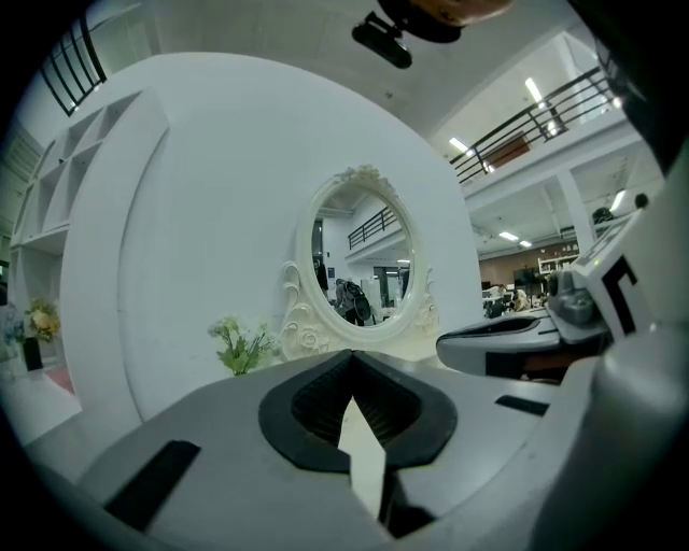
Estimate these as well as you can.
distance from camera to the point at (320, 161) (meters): 0.6
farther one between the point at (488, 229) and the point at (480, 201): point at (488, 229)
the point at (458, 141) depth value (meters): 3.7
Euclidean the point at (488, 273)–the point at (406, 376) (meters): 8.7
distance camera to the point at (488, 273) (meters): 6.0
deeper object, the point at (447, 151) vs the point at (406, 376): point at (447, 151)
